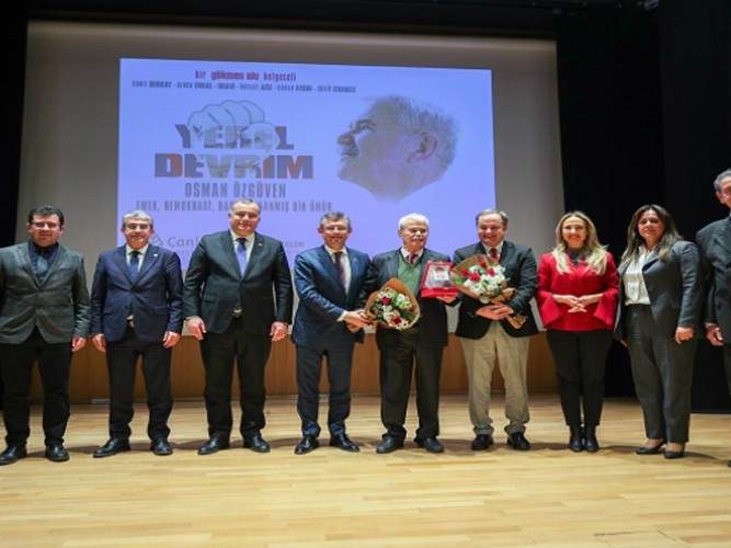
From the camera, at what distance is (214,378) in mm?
3793

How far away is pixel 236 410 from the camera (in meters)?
5.70

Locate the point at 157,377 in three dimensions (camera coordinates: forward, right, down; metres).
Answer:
(3.75, -1.25, 0.62)

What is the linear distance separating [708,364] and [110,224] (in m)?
5.70

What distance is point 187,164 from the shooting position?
608cm

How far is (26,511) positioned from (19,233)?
14.3 ft

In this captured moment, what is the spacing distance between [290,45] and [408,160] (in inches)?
67.0

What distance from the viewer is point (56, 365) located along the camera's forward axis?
3.56 m

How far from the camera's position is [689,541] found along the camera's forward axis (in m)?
2.21

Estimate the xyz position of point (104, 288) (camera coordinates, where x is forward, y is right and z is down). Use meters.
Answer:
(3.76, -1.58, 0.09)

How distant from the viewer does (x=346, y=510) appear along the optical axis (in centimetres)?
254

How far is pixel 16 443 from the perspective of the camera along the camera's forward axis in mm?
3537

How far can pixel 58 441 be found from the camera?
3.57 meters

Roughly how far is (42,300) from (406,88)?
4356mm

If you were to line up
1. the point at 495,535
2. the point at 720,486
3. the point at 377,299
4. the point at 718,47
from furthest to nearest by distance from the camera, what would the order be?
the point at 718,47, the point at 377,299, the point at 720,486, the point at 495,535

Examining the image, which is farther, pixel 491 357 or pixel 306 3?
pixel 306 3

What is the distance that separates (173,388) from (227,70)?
3280 mm

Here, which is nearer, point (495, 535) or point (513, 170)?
point (495, 535)

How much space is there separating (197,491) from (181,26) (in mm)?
5055

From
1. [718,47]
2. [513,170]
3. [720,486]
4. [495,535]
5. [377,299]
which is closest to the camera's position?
[495,535]

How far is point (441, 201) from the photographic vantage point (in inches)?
256

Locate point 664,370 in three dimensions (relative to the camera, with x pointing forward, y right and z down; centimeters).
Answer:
(361, 166, 54)

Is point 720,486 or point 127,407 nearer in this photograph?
point 720,486
